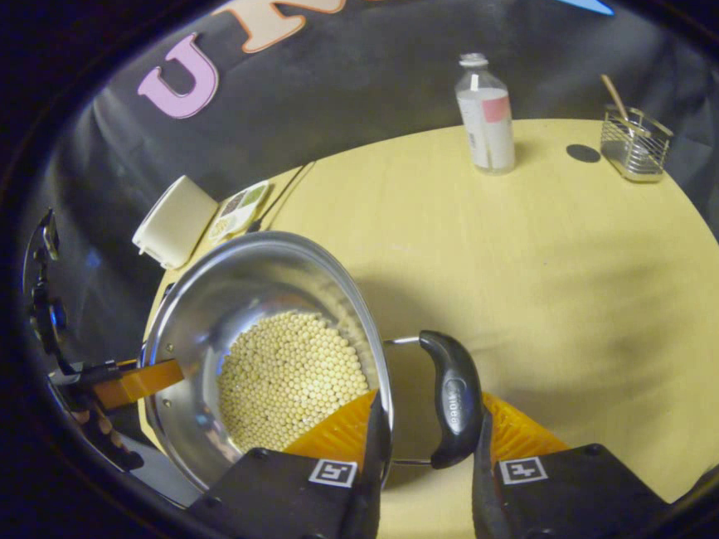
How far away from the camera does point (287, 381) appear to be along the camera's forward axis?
20.6 centimetres

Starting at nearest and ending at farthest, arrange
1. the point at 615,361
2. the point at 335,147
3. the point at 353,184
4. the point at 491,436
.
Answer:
the point at 491,436 < the point at 615,361 < the point at 353,184 < the point at 335,147

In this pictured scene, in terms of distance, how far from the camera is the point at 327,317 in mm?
215

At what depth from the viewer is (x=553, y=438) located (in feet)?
0.200

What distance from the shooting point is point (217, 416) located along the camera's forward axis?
20.9 centimetres

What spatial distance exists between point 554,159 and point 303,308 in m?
0.397

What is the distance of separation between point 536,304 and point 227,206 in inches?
26.00

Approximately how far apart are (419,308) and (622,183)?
1.121 ft

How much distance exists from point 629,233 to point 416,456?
34.4 centimetres

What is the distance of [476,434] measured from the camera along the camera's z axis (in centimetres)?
8.5

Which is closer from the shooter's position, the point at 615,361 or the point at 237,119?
the point at 615,361

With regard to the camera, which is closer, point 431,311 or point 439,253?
point 431,311

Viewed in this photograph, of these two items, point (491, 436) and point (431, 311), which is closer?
point (491, 436)

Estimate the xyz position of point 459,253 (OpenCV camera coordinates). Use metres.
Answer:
(0.105, -0.020, 0.269)

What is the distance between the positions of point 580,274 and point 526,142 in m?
0.285

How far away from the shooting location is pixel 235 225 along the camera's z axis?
50.7cm

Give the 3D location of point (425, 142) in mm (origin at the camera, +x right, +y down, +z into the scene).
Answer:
(105, -266, 426)

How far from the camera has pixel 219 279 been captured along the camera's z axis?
8.73 inches

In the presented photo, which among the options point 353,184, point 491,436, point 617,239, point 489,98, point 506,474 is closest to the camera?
point 506,474

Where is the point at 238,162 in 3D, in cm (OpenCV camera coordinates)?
(-30.7, -28.6, 55.1)

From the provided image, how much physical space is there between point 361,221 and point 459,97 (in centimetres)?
22.9

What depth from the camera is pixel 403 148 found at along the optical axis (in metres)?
0.437

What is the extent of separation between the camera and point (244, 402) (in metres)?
0.210
